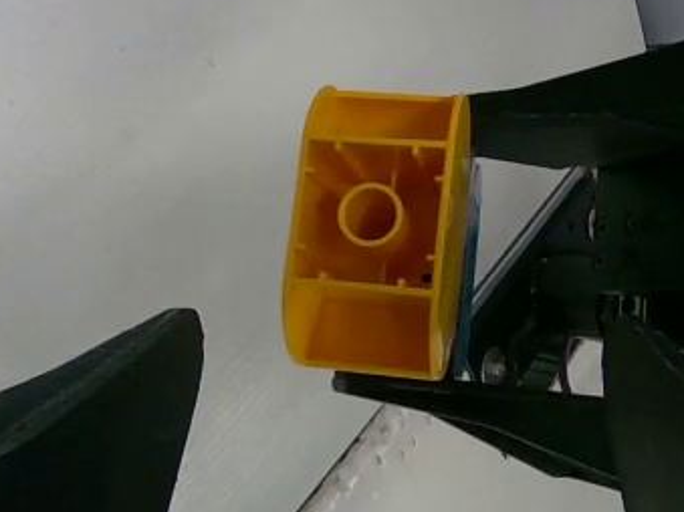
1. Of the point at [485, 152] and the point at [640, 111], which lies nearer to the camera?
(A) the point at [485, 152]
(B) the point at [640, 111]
(B)
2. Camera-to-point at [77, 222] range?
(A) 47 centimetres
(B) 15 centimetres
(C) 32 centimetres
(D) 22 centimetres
(C)
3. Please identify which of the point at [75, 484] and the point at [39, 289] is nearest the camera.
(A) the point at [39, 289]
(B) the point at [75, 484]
(B)
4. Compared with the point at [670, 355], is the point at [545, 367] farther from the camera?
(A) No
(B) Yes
(B)
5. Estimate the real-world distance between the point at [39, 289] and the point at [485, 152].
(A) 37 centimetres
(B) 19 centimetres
(B)
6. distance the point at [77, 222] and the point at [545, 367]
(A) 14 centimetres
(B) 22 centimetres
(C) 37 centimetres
(C)
